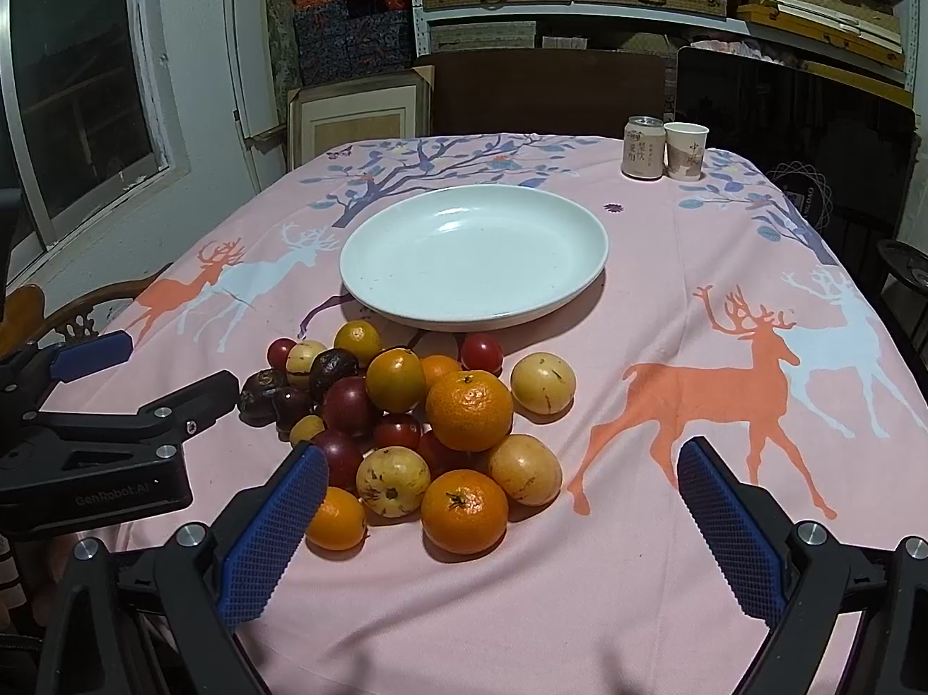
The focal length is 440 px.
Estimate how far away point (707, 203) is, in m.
0.541
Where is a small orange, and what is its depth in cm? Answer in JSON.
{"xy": [465, 503], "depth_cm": 19.6}
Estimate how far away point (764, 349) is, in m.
0.317
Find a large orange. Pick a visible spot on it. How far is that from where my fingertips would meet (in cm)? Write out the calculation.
Where the fingertips would meet: at (509, 440), depth ≈ 12.9 cm
Large orange: at (468, 407), depth ≈ 21.7 cm
Forward = object depth - fingertip depth = 21.7 - 12.9 = 8.8 cm
Right of the fingertips ≈ -2.0 cm
Down from the fingertips ≈ 0.8 cm
Straight-line distance = √(forward² + right² + down²) = √(8.8² + (-2.0)² + 0.8²) = 9.1 cm
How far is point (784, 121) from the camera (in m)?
1.129
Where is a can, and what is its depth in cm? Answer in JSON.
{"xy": [645, 137], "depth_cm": 58.0}
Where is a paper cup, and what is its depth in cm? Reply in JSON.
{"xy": [685, 137], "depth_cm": 57.2}
